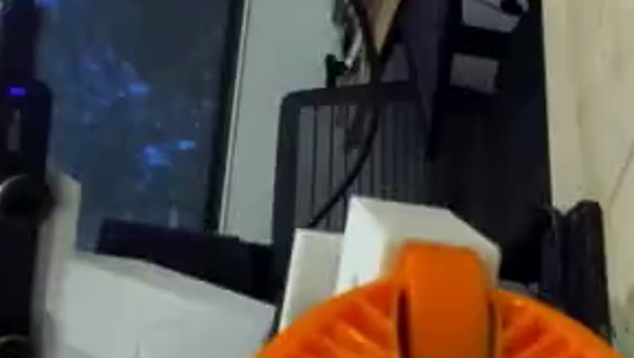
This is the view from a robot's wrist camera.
[INFO] pixel (435,205) distance to camera: 1.95 meters
[INFO] pixel (165,14) camera distance: 2.93 meters
[INFO] range to pixel (567,203): 0.51 meters
[INFO] pixel (284,66) rearward offset from pixel (341,128): 0.78 meters
